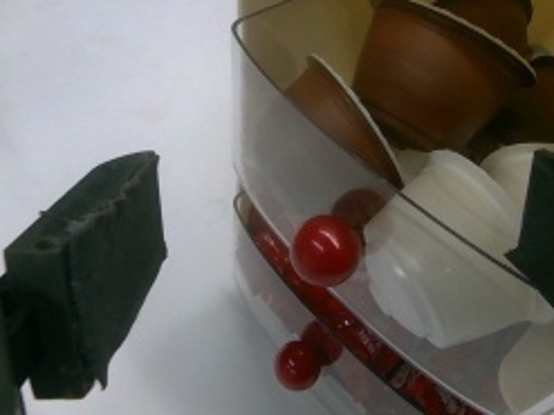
object width the red knob: 1.6 cm
distance camera to the red knob: 11.2 cm
